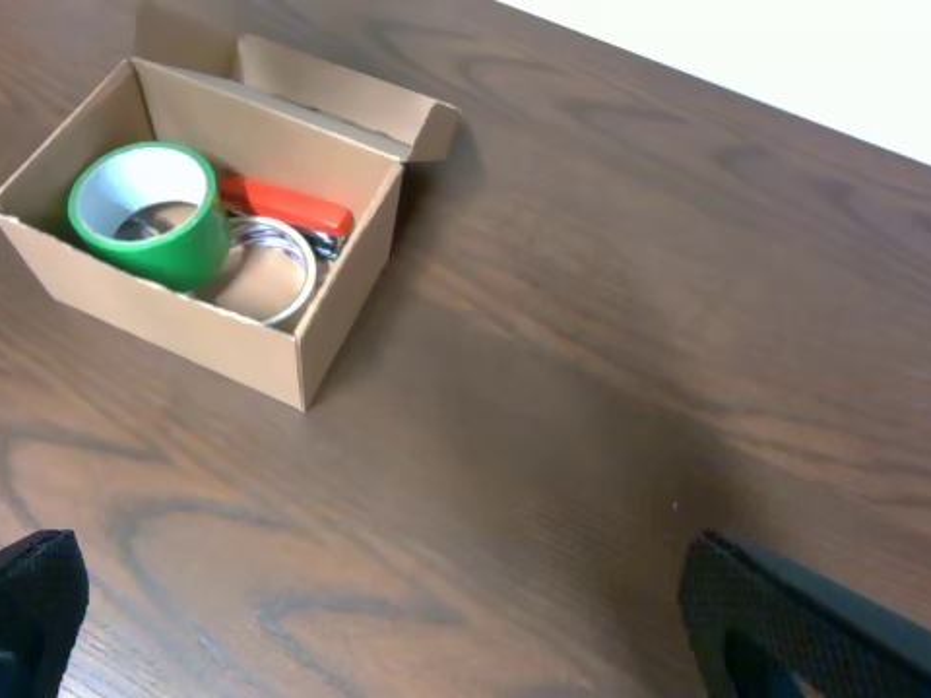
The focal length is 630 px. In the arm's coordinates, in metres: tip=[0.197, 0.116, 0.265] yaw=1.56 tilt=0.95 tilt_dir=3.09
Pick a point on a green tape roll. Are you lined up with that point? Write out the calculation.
Green tape roll: at (154, 173)
Spot straight below the gripper: (347, 666)
Gap right in the image ≈ -0.133 m
Gap up in the image ≈ 0.276 m
Image right, in the arm's axes = (cos(yaw), sin(yaw)) = (cos(1.56), sin(1.56)) = (0.011, 1.000)
Image up, in the arm's axes = (-sin(yaw), cos(yaw)) = (-1.000, 0.011)
Move = gap right × image right + gap up × image up = -0.133 × (0.011, 1.000) + 0.276 × (-1.000, 0.011) = (-0.277, -0.130) m
Target = tip + move = (0.197, 0.116) + (-0.277, -0.130) = (-0.080, -0.014) m
Length of the move = √((-0.277)² + (-0.130)²) = 0.306 m
Lined up (within 0.02 m)? 0.306 ≥ 0.02, so no
